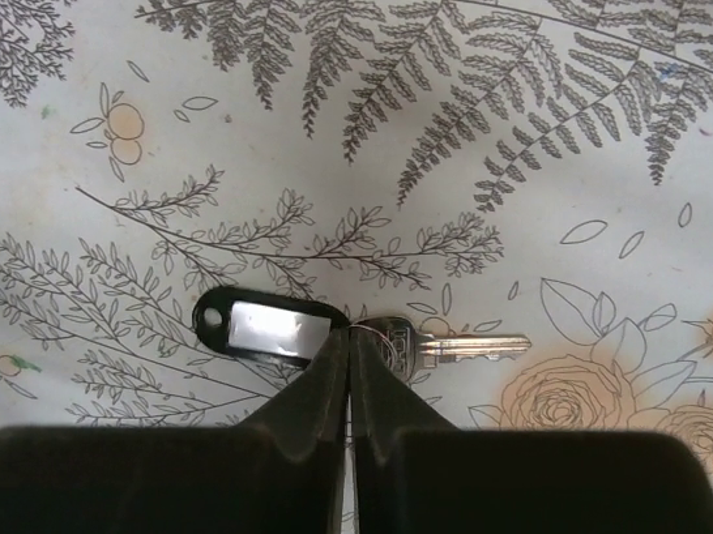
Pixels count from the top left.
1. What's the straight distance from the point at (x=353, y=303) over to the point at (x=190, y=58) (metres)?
0.080m.
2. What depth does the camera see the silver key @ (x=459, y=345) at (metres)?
0.152m.
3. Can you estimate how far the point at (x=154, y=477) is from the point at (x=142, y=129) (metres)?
0.128m.
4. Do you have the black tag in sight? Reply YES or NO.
YES.
